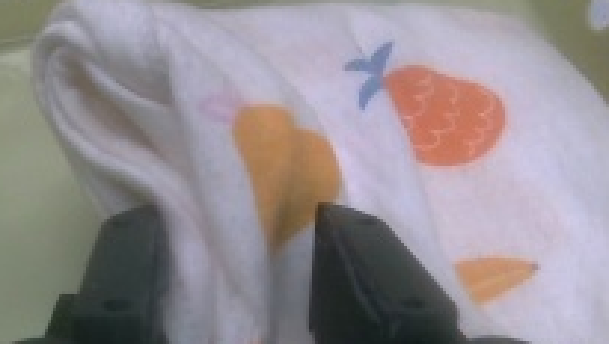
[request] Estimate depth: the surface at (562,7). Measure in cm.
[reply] Roughly 19.8 cm
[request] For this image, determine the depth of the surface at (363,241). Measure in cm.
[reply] Roughly 9.4 cm
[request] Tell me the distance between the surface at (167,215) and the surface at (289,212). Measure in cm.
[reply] Roughly 2.1 cm
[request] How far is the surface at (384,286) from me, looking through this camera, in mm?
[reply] Roughly 83 mm
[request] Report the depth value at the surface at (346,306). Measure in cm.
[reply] Roughly 8.7 cm
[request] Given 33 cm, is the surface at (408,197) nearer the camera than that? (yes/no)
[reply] Yes
